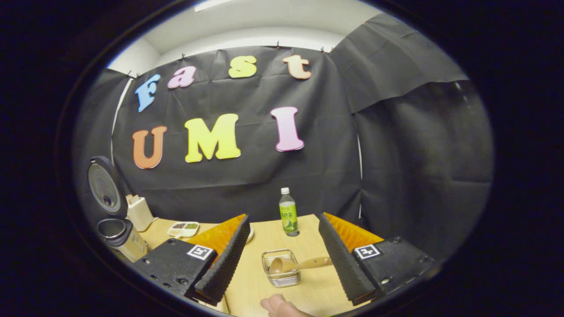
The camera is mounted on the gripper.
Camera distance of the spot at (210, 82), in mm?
~725 mm
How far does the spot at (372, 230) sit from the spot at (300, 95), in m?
~1.144 m
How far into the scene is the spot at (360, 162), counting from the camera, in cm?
~84.5 cm
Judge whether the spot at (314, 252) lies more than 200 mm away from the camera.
Yes
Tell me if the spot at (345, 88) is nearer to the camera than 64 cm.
No
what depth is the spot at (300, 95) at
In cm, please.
~82.5 cm
